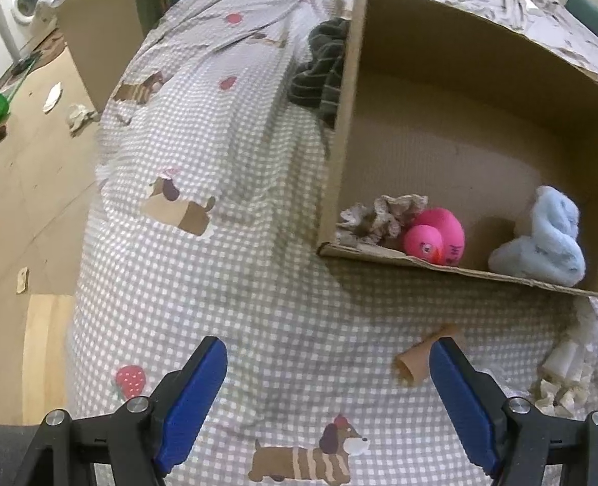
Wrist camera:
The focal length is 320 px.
Query: Where in the image do you see the cardboard tube, and how far from the camera (in m)?
Result: x=414, y=359, 0.19 metres
Query: How much depth separates the spot at x=584, y=393 from the spot at x=315, y=79? Roughly is fine.
Result: 0.13 metres
Query: Of the pale crumpled cloth at x=572, y=395 and the spot at x=130, y=170, which is a longer way from the camera?
Result: The spot at x=130, y=170
Query: Verify: the checked bedspread at x=238, y=295 has smaller depth from the camera than the spot at x=221, y=416. True or false?
Result: False
Query: Guess how far the spot at x=395, y=230 is from the lens. Roughly is fine.
Result: 0.21 metres
